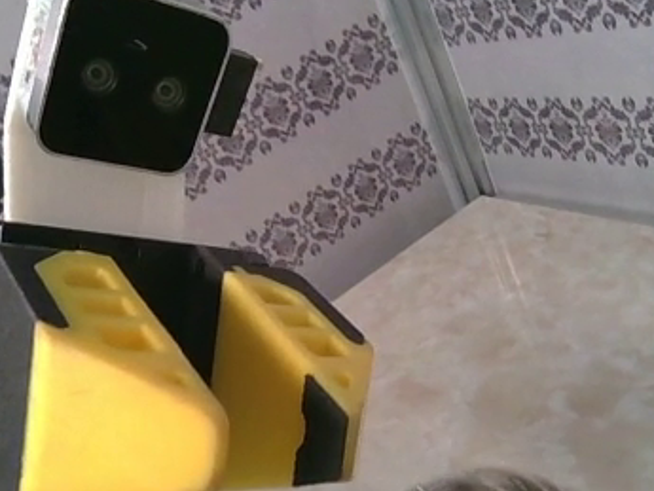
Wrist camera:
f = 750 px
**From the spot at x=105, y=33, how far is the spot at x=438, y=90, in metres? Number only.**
0.746

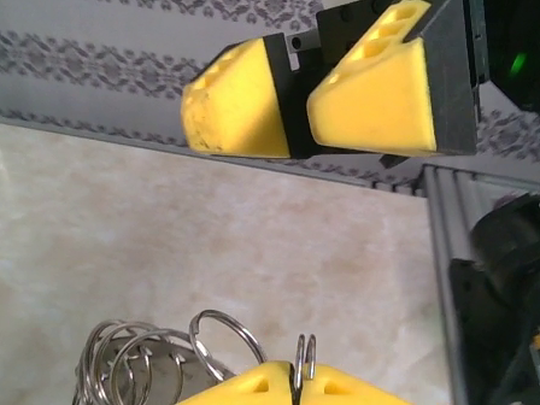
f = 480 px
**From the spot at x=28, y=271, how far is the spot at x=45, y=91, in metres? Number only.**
0.393

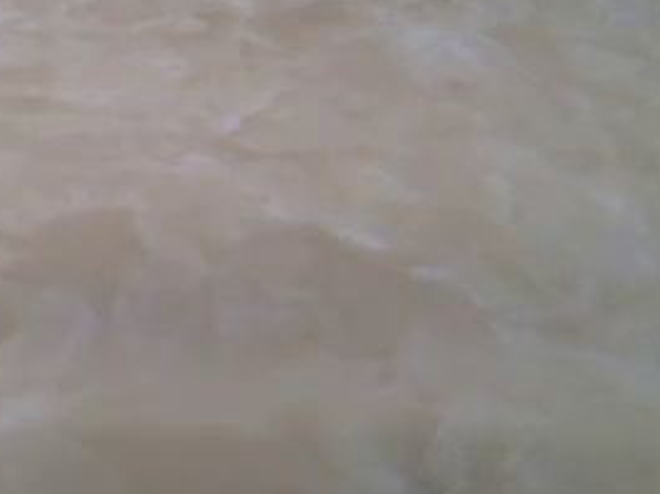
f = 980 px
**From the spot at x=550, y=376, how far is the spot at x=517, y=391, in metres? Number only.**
0.009

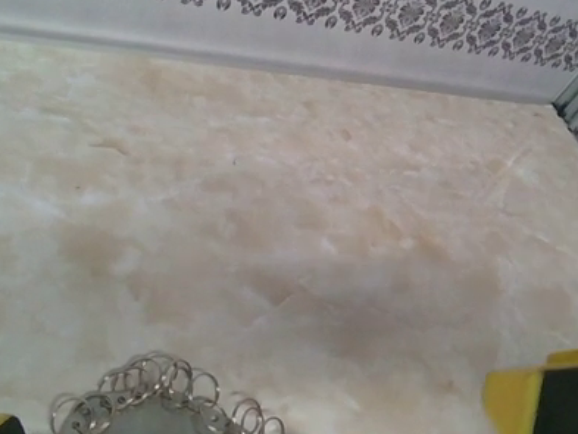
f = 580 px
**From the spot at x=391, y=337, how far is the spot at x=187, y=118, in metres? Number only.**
0.248

